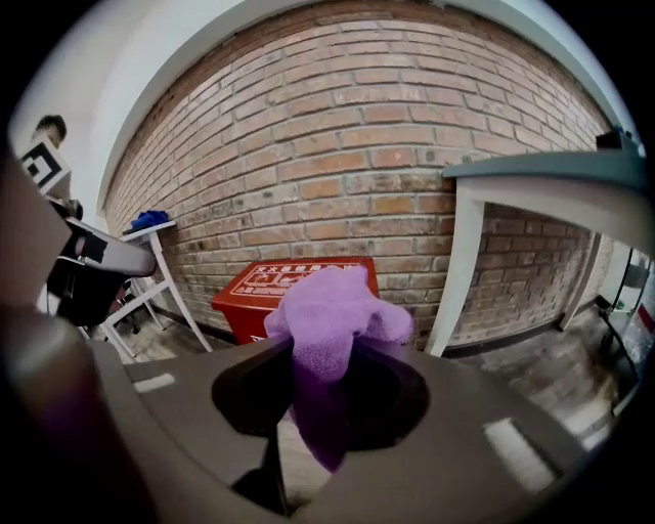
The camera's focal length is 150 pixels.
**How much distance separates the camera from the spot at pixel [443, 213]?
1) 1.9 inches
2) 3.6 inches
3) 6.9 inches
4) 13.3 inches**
4) 13.3 inches

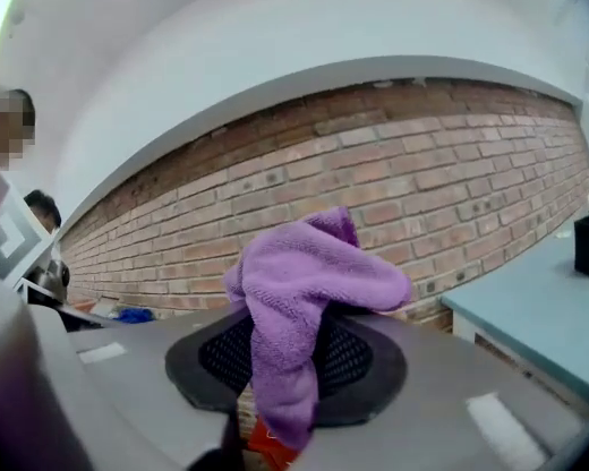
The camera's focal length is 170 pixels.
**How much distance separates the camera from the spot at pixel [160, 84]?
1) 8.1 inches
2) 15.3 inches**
2) 15.3 inches

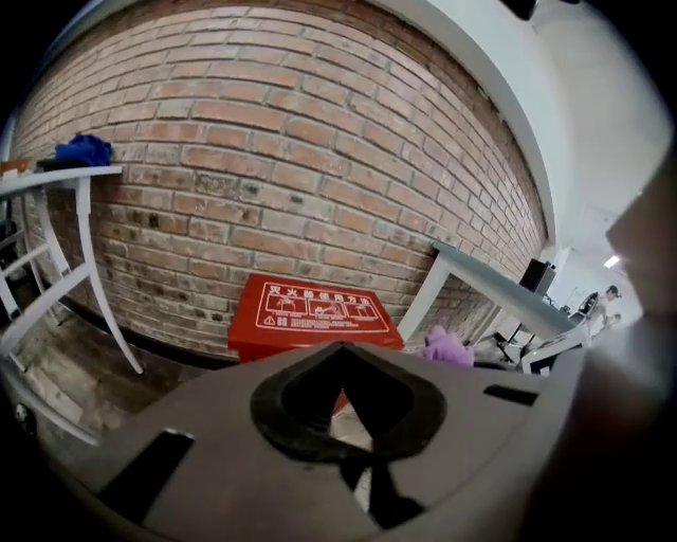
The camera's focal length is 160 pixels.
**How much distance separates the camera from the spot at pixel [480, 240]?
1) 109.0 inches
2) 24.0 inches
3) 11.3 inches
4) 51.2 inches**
2) 24.0 inches

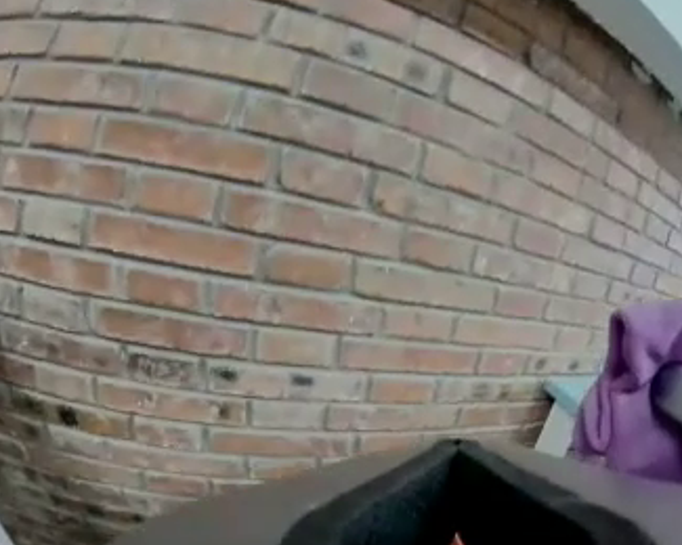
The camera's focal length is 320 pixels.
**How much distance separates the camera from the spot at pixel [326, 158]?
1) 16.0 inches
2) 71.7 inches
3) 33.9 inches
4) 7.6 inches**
1) 16.0 inches

